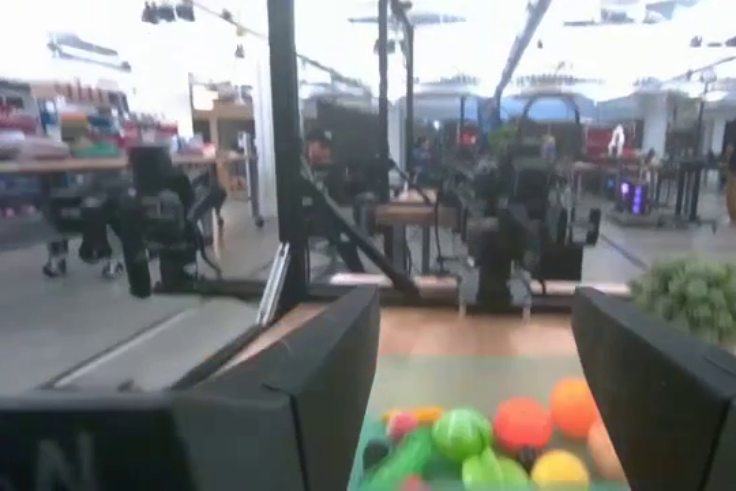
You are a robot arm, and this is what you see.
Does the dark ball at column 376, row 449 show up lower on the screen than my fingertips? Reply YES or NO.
YES
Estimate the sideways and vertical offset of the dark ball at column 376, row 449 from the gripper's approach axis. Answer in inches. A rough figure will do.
Left by 2 inches; down by 10 inches
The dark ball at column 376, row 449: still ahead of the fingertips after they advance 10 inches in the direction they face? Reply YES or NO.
NO
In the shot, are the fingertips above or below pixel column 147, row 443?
Above
